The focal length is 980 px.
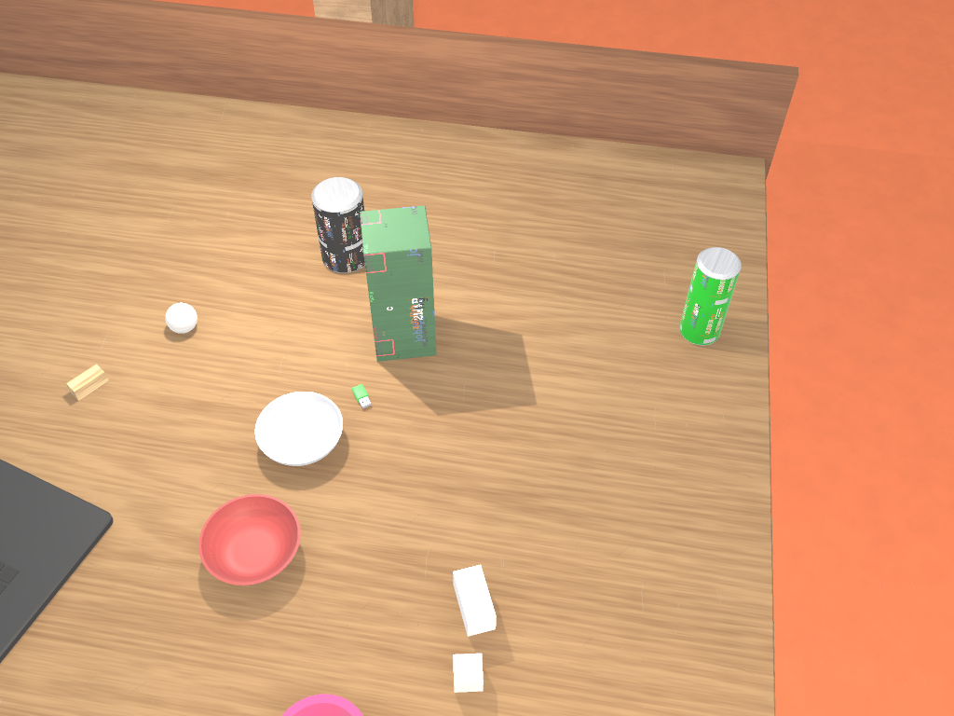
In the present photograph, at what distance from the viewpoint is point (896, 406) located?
1974mm

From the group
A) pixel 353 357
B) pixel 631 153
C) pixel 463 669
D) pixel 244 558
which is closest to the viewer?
pixel 463 669

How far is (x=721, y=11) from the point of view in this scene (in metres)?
2.837

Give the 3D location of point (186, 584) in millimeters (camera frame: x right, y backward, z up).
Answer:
(-315, -1060, -245)

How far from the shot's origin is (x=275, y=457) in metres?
1.141

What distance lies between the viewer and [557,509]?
1118 millimetres

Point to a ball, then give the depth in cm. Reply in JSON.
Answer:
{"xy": [181, 318], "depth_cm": 124.7}

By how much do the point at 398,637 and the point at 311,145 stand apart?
2.643 feet

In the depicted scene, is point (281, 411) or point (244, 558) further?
point (281, 411)

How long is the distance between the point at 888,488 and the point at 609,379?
35.55 inches

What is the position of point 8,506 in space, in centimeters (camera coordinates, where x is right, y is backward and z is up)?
(-52.9, -110.4, -16.8)

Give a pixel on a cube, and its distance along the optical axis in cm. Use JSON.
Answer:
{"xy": [468, 672], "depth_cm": 97.1}

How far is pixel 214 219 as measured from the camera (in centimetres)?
140.7

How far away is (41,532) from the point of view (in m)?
1.084

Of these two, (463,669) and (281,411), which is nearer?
(463,669)

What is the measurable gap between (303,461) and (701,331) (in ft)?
1.713

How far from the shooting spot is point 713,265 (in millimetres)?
1172

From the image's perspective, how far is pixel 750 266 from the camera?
1.355 metres

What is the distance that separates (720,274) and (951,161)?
1.603 m
